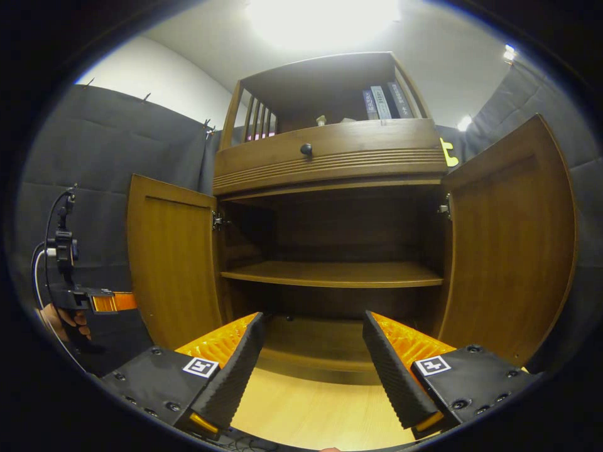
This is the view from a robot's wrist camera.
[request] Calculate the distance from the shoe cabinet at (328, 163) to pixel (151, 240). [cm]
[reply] roughly 42.3 cm
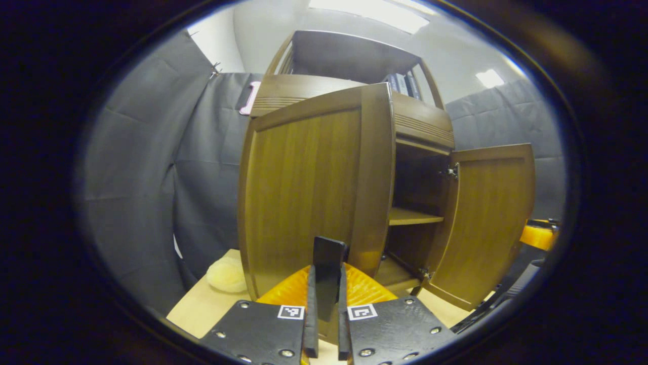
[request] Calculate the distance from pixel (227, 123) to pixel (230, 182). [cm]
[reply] roughly 30.9 cm
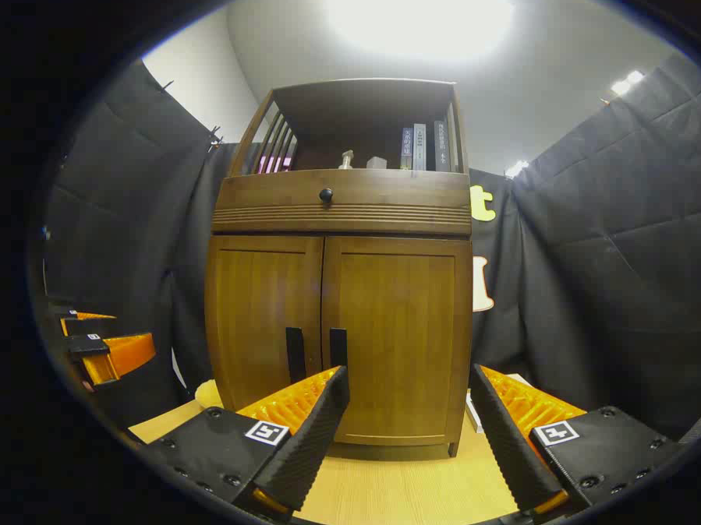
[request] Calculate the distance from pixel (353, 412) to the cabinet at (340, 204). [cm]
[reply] roughly 46.7 cm
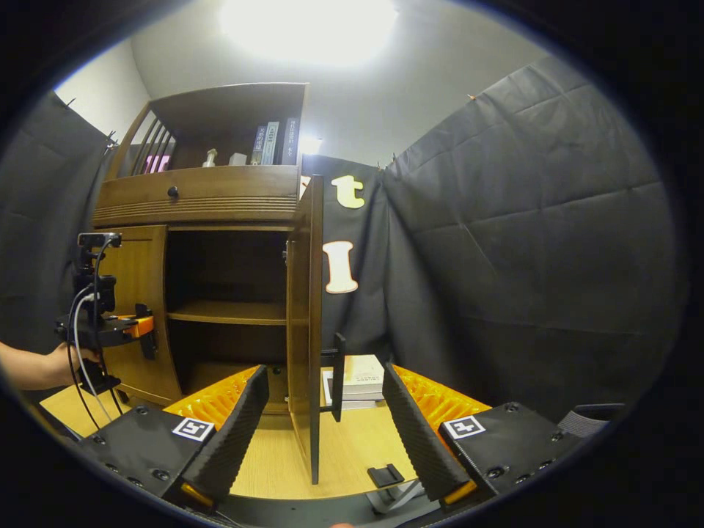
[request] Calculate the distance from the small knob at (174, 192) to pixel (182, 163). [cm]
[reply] roughly 45.4 cm
